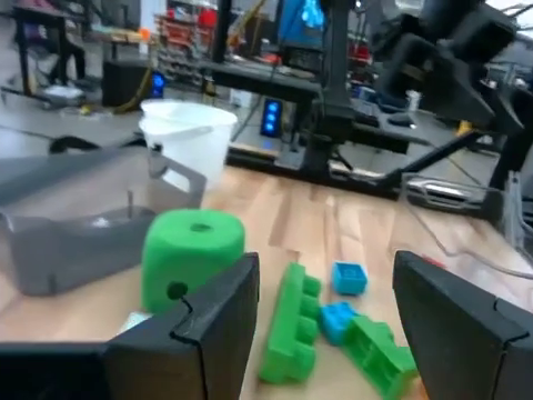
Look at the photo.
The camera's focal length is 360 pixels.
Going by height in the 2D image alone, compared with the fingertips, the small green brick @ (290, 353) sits lower.
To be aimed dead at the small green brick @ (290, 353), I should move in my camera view down.
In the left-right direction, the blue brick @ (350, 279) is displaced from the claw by 0.045 m to the right.
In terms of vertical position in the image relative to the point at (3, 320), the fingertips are further up.
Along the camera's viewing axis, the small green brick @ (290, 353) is 0.258 m out.
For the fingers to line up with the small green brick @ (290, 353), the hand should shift 0.016 m to the left.
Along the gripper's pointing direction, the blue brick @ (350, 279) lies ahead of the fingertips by 0.234 m.
